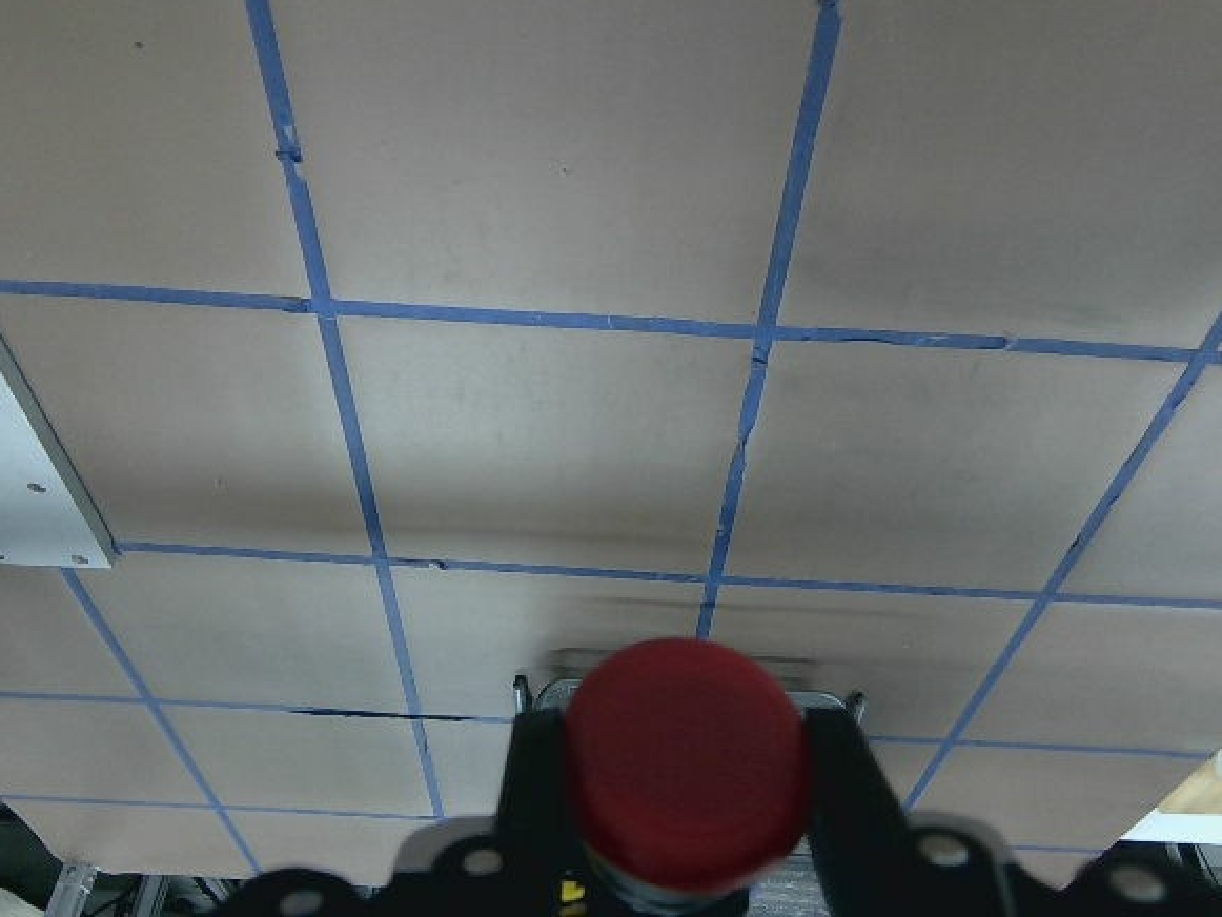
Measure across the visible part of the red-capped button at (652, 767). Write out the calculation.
Physical size: about 3.4 cm
Opposite edges: (568, 767), (808, 767)
Apparent size = 808 - 568 = 240 px
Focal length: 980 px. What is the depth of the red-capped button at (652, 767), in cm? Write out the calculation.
Distance from the camera = focal length * physical size / apparent size = 980 * 3.4 / 240 = 13.9 cm
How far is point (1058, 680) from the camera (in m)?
0.786
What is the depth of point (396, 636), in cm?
77.6
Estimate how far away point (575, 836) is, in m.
0.139
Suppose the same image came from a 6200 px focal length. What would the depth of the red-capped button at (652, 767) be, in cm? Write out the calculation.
Distance from the camera = focal length * physical size / apparent size = 6200 * 3.4 / 240 = 87.8 cm
